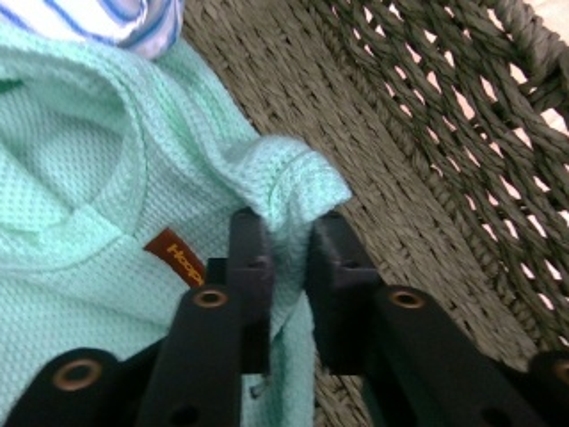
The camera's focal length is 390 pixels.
Point (498, 299) is at a depth of 14.8 cm.
Of point (507, 289) and point (50, 324), the one farther from the camera is point (507, 289).
The actual distance between point (50, 324) and point (498, 299) is close to 15.0 cm.
Measured from the camera, point (240, 88) is 14.5 cm away.
From the lens, point (541, 241) is about 12.0 cm away.
